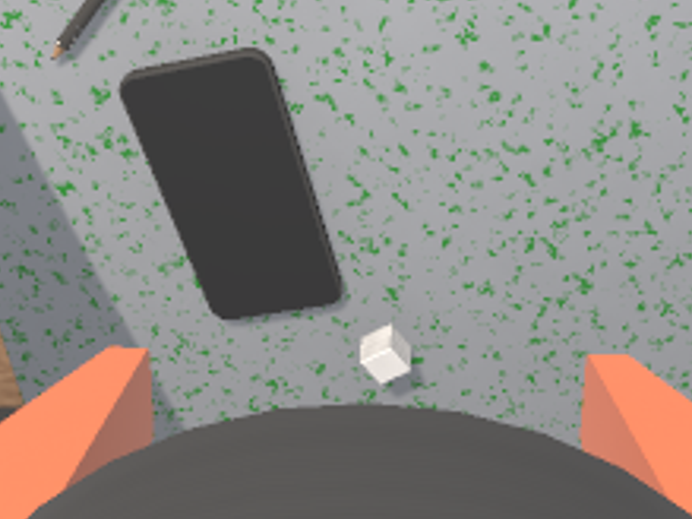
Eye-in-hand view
- For this image, determine the depth of the cube at (387,352).
A) 49.3 cm
B) 32.7 cm
- A)
- How long would a straight line from the cube at (387,352) to the phone at (235,181) be?
A) 21.0 cm
B) 13.0 cm
C) 8.1 cm
D) 33.9 cm
- B)
- Estimate depth: the phone at (235,181).
A) 81.4 cm
B) 44.2 cm
- B)
- depth of point (605,121)
A) 84.3 cm
B) 41.6 cm
- B)
- Roughly how far is point (529,52) from point (513,346) in the actual scene?
A) 9.1 cm
B) 18.8 cm
- B)
- how far apart point (399,121) and point (671,134)
A) 28.6 cm
B) 13.4 cm
- B)
- Along the viewing direction, how far away is point (513,346)?
A) 26.2 cm
B) 51.3 cm
- B)
